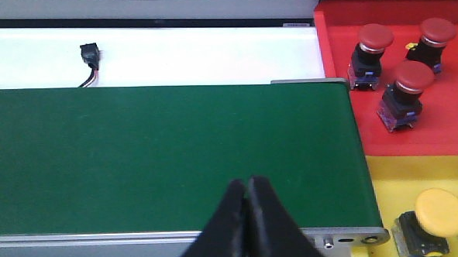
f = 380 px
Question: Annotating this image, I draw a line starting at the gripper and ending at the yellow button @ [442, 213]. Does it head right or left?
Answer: Right

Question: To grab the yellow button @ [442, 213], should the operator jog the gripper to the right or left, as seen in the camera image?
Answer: Right

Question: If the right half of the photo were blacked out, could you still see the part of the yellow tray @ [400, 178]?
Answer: No

